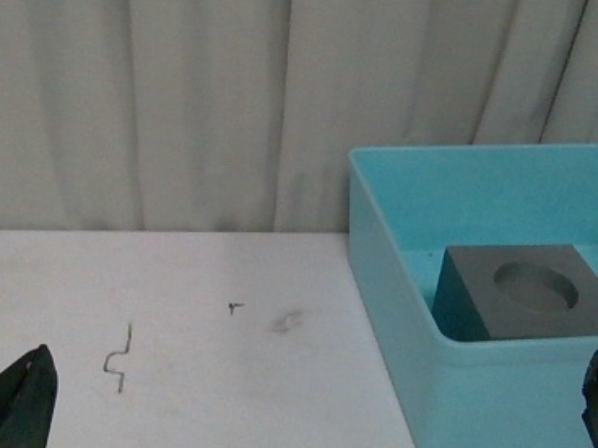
measured depth of point (x=21, y=169):
54.4 centimetres
the box at pixel (x=413, y=356) observed depth:
39.1 centimetres
